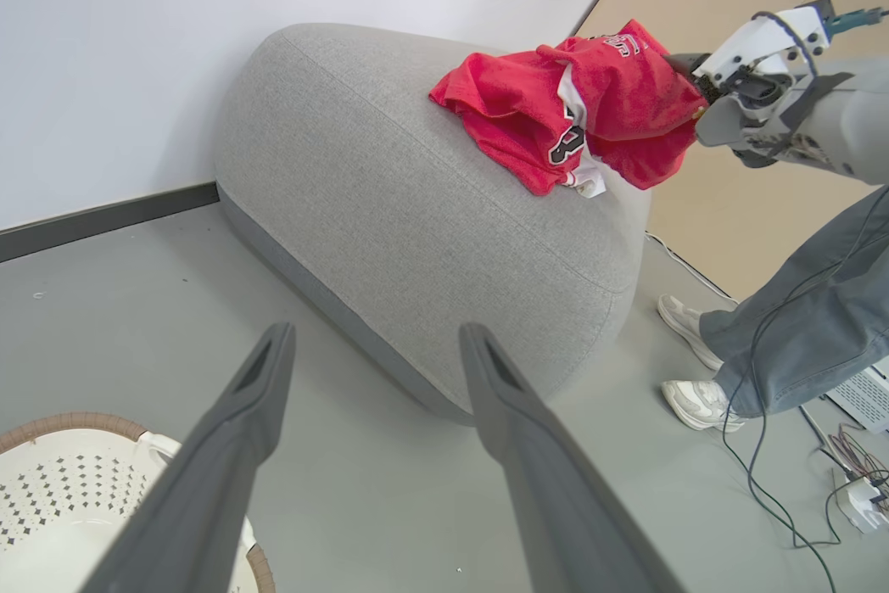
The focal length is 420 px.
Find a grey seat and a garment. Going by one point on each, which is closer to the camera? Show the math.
Grey seat: pixel (410, 236), depth ≈ 44.6 cm
Garment: pixel (806, 353), depth ≈ 78.6 cm
Depths: 44.6 < 78.6
Closer: grey seat
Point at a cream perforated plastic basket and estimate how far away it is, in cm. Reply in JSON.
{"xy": [10, 527], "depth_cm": 29.9}
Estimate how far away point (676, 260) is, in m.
1.663
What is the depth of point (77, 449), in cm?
29.2
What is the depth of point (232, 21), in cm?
49.7
